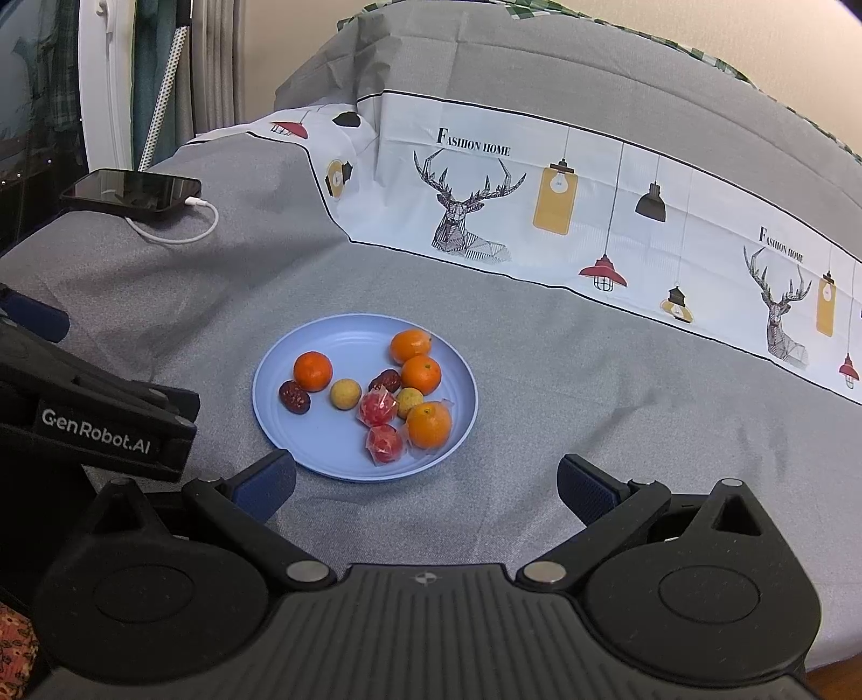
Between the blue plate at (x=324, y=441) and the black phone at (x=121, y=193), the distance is 32.4 centimetres.
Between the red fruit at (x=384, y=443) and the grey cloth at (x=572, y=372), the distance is 24.1 centimetres.
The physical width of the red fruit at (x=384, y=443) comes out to 2.7 centimetres.
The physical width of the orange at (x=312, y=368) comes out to 3.7 centimetres.
